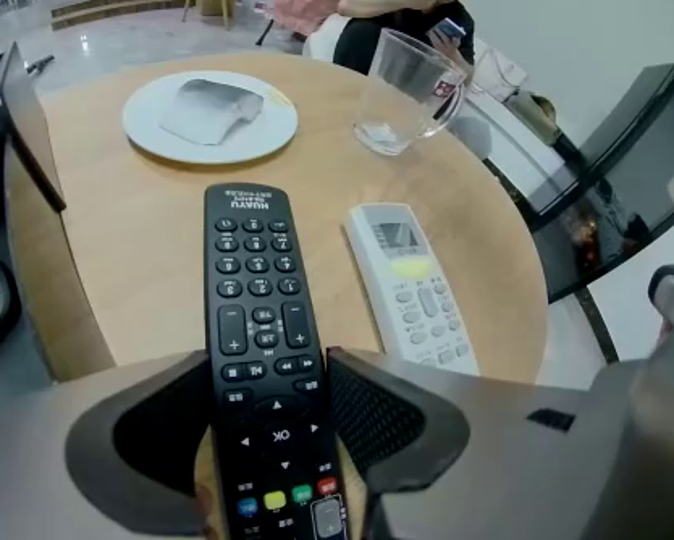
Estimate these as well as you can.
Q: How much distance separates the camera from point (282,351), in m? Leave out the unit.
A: 0.099
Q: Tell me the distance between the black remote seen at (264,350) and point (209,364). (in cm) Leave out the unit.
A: 2.3
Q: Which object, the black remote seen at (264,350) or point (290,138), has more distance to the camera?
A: point (290,138)
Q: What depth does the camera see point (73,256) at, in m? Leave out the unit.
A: 0.085
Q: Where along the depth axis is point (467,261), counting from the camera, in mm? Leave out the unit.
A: 213
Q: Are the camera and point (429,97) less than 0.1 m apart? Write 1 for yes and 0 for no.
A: 0
